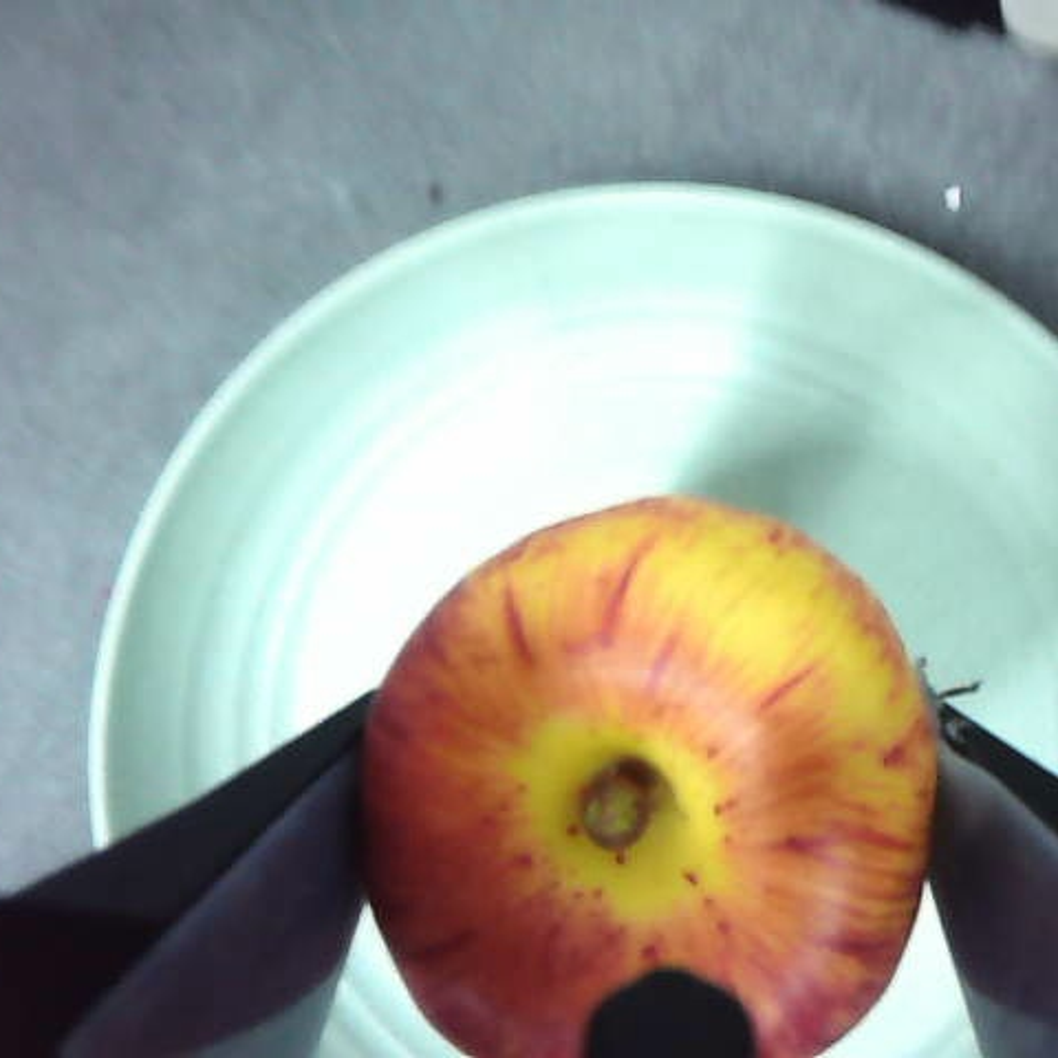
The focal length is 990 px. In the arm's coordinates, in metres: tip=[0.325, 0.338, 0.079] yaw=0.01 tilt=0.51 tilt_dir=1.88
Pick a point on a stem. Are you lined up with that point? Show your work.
Stem: at (618, 807)
Where the gripper would land: (653, 717)
Error right in the picture: about 0.001 m
Error up in the picture: about -0.007 m
Picture right, in the arm's axes = (cos(yaw), sin(yaw)) = (cos(0.01), sin(0.01)) = (1.000, 0.010)
Picture up, in the arm's axes = (-sin(yaw), cos(yaw)) = (-0.010, 1.000)
Move = error right * picture right + error up * picture up = 0.001 * (1.000, 0.010) + (-0.007) * (-0.010, 1.000) = (0.001, -0.007) m
New position = tip + move = (0.325, 0.338) + (0.001, -0.007) = (0.326, 0.331) m
Distance to move = sqrt(0.001^2 + (-0.007)^2) = 0.007 m
Lined up (within 0.02 m)? 0.007 < 0.02, so yes
